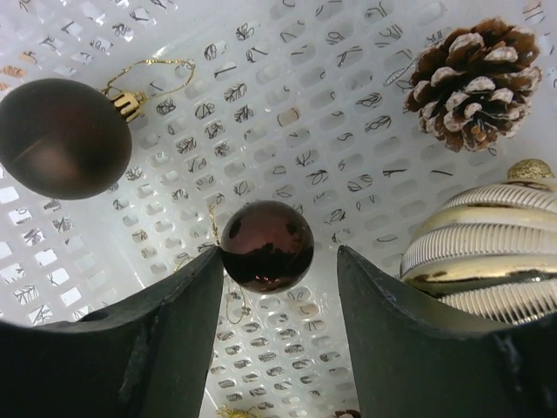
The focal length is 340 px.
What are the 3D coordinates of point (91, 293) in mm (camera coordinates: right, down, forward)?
(-111, 48, 198)

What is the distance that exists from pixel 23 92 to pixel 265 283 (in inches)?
4.39

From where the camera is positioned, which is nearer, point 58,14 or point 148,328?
point 148,328

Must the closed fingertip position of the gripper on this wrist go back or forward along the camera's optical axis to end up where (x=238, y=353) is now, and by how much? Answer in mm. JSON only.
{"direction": "forward", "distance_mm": 40}

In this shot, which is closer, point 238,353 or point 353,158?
point 353,158

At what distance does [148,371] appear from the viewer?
0.069 meters

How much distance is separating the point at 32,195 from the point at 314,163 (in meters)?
0.157

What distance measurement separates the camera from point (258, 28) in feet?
0.463

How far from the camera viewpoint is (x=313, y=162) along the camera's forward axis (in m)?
0.152

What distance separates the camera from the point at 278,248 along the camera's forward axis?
13.4cm

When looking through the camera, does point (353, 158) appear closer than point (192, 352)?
No

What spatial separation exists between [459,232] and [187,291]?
0.253ft

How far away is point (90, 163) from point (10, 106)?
0.031m

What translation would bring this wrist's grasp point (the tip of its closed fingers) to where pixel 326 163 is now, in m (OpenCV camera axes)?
(0.022, -0.041, 0.002)

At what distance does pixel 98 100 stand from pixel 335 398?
184 millimetres

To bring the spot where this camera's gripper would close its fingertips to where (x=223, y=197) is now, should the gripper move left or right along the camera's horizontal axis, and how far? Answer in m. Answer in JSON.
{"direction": "left", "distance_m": 0.027}

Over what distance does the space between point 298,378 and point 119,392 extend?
143 millimetres

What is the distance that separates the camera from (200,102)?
154 mm

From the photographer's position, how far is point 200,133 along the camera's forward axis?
0.159m

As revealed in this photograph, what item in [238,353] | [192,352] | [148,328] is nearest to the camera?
[148,328]

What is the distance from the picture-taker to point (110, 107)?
0.134 m

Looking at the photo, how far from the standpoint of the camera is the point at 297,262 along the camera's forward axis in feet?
0.449

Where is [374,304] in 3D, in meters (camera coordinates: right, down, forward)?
(0.025, 0.024, 0.090)

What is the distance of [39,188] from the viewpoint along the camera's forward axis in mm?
132

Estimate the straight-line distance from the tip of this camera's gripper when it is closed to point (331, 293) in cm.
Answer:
3.8

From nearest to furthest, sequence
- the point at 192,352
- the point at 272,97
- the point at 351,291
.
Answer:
the point at 192,352 → the point at 351,291 → the point at 272,97

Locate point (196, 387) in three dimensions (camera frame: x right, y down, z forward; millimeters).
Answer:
(-27, 54, 105)
